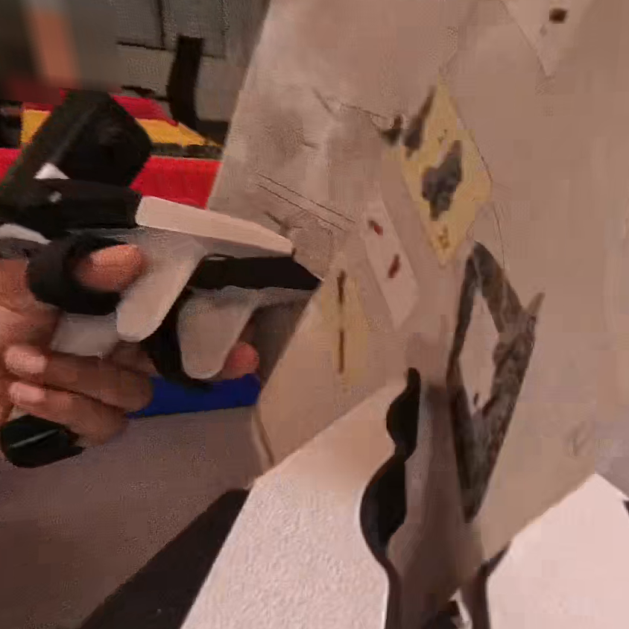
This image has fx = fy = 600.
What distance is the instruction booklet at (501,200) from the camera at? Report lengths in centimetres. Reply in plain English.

Measured from the camera, the instruction booklet at (501,200) is 10.9 centimetres away.

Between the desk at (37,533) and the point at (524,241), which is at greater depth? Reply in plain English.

For the desk at (37,533) versus the point at (524,241), the deeper object is the desk at (37,533).

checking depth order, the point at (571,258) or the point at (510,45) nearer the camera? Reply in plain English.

Of the point at (571,258) and the point at (510,45), the shallower in depth is the point at (571,258).

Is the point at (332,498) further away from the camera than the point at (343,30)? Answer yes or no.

No.

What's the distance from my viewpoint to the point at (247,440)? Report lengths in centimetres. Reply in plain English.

Along the camera's viewing axis, the point at (247,440) is 58.3 centimetres out.

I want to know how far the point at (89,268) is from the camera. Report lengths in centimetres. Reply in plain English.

The camera sees the point at (89,268) at a depth of 27.3 centimetres.

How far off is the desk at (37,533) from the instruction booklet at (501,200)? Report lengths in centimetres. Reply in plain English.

The estimated distance from the desk at (37,533) to the instruction booklet at (501,200) is 45.7 centimetres.

